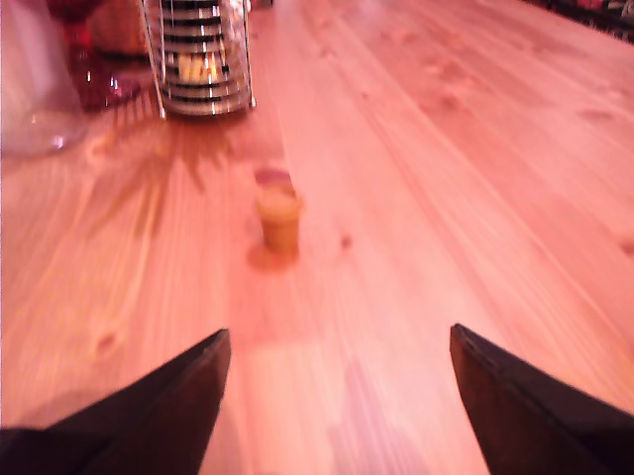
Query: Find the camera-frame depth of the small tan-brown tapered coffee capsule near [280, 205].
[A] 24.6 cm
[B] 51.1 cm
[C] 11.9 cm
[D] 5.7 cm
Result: A
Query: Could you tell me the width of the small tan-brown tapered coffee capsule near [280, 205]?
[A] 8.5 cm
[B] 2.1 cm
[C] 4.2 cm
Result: B
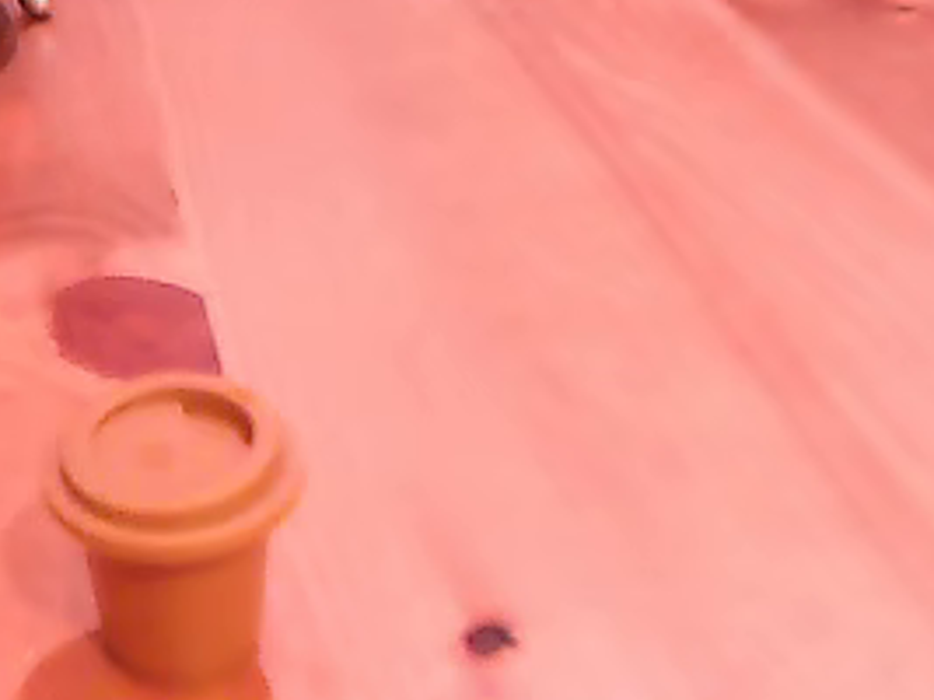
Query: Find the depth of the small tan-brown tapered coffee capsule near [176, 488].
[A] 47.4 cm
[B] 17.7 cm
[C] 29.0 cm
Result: B
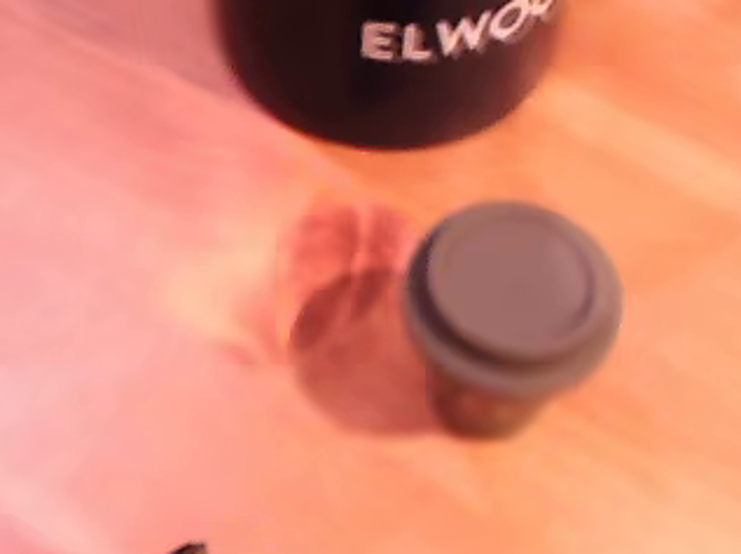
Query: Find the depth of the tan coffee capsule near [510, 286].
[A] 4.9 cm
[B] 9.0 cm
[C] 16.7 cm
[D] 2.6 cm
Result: C
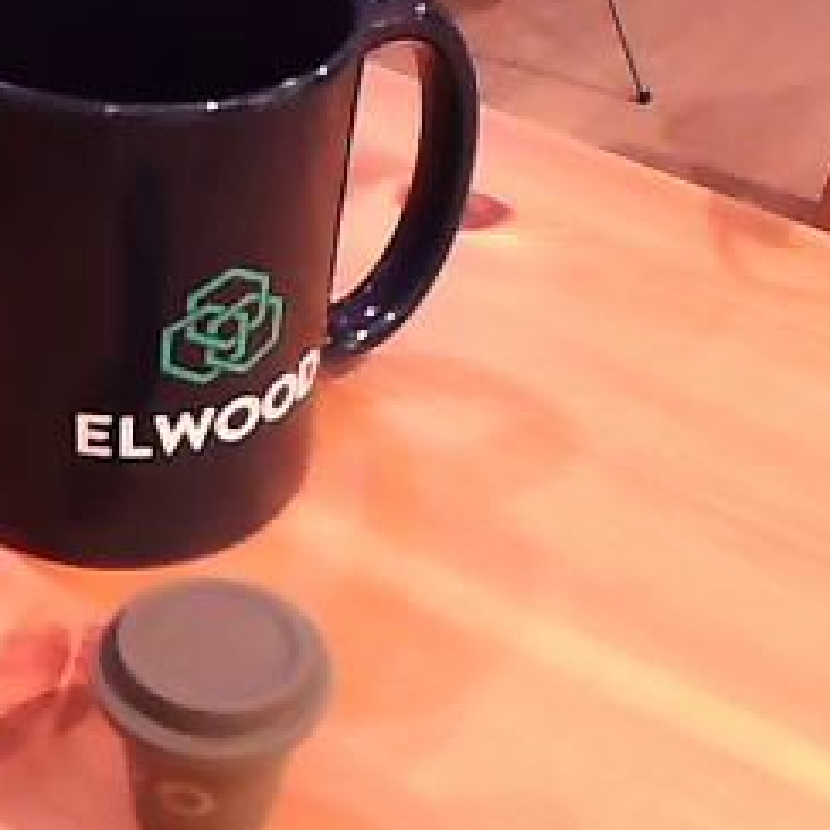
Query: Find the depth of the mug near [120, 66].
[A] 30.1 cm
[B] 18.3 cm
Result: A
